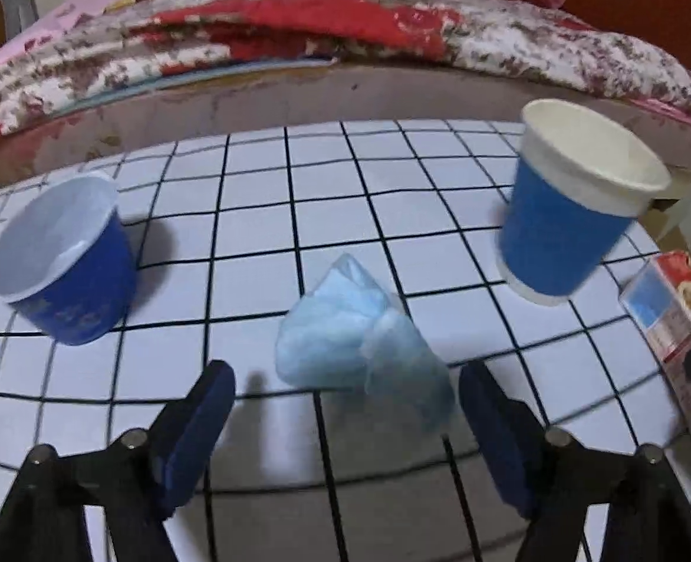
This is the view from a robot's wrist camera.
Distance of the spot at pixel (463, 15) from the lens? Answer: 12.3 in
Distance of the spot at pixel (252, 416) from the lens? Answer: 5.1 in
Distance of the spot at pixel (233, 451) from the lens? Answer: 4.7 in
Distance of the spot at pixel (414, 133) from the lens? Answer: 10.5 in
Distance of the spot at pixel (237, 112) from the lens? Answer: 11.8 in
